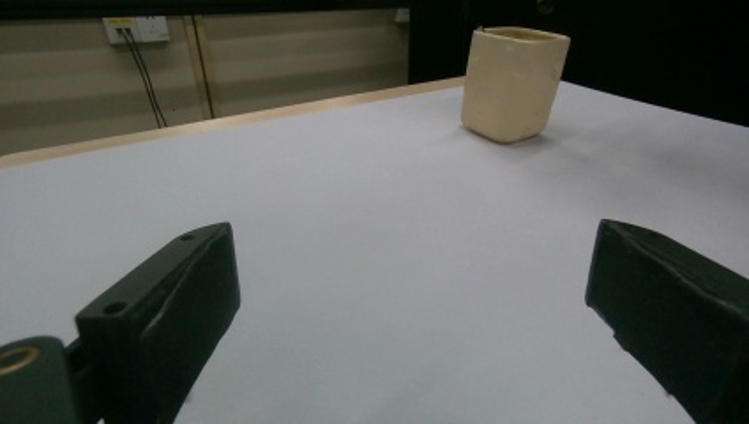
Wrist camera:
grip width for the cup at (513, 83):
9.8 cm.
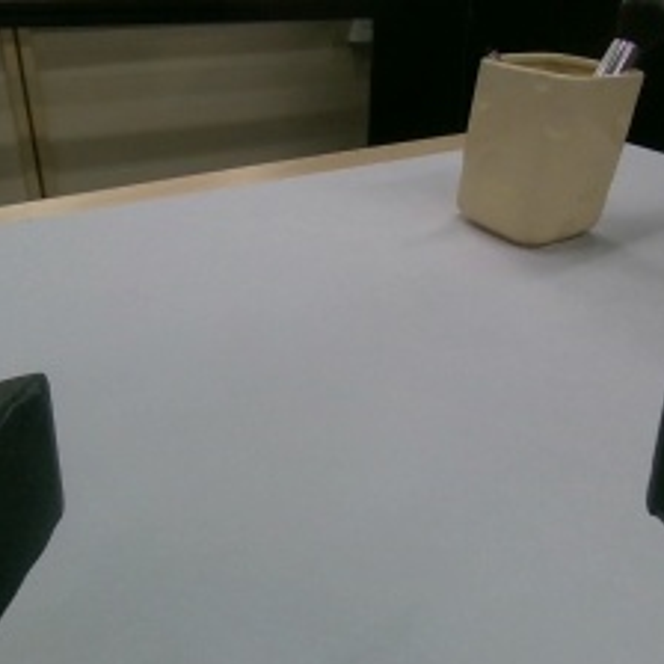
grip width for the cream square cup at (546, 143):
9.8 cm.
